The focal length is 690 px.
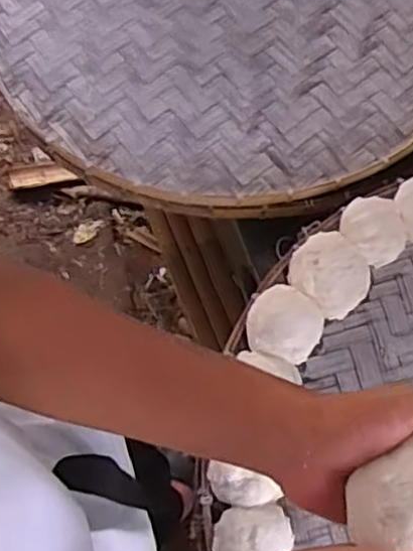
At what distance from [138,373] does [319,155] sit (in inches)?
20.66

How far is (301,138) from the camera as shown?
0.868 m

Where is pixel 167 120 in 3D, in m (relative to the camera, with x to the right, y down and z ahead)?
(-0.047, -0.198, 0.884)

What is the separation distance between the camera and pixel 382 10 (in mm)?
934

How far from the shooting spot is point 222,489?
0.755 m

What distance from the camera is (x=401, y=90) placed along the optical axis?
0.888 meters

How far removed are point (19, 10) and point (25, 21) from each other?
0.022m

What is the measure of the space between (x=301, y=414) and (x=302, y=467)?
0.031 m

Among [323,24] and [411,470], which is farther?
[323,24]

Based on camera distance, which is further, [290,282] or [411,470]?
[290,282]

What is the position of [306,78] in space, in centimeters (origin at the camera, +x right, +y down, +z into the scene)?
(13.3, -26.1, 89.8)

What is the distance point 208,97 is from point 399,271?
0.331m

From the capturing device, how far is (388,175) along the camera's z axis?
2.761 ft

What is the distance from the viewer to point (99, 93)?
903 mm

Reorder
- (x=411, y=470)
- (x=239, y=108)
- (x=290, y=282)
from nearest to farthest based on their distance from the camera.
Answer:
1. (x=411, y=470)
2. (x=290, y=282)
3. (x=239, y=108)

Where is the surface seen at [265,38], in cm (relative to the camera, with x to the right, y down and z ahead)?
(8.0, -32.0, 92.0)

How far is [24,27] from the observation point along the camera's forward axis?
3.106 ft

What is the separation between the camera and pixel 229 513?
29.81 inches

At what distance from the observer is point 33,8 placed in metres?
0.959

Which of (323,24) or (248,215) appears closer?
(248,215)

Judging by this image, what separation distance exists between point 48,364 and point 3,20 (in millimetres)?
679

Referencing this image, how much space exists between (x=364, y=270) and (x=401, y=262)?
0.254ft

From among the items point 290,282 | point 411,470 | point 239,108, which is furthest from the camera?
point 239,108
